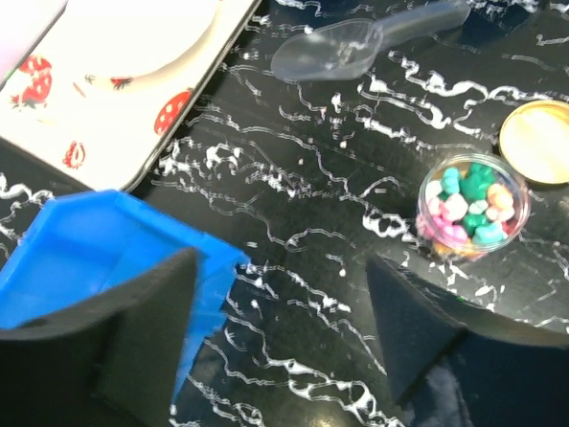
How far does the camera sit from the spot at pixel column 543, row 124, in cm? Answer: 37 cm
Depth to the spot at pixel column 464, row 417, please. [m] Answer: 0.08 m
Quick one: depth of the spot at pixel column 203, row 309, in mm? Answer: 310 mm
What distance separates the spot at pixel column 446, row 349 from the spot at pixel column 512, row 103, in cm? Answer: 39 cm
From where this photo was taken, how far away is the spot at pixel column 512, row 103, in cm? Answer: 38 cm
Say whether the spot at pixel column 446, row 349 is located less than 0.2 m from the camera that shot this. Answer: Yes
